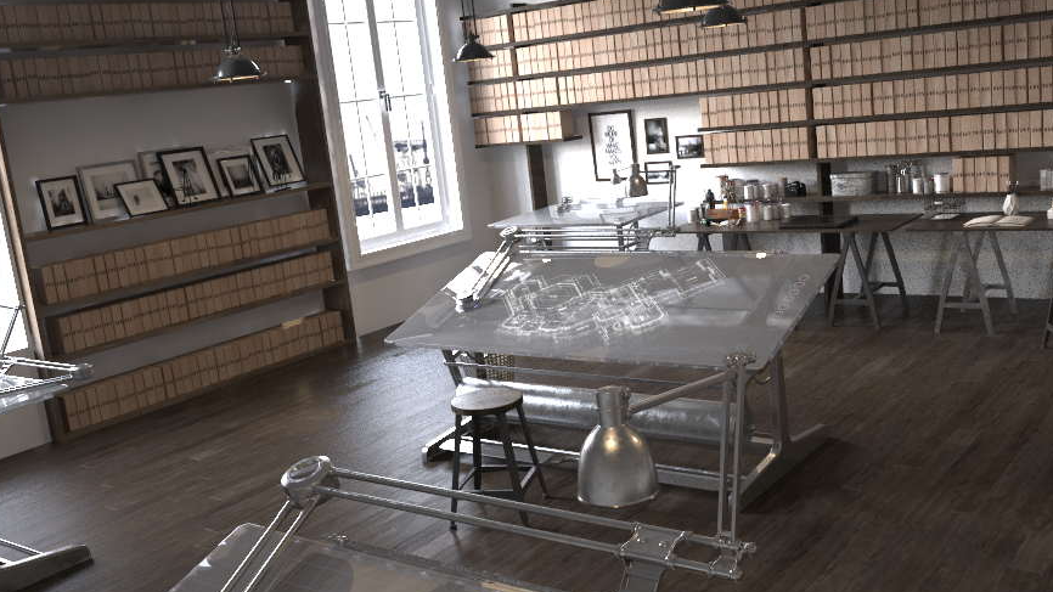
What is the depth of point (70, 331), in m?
6.689
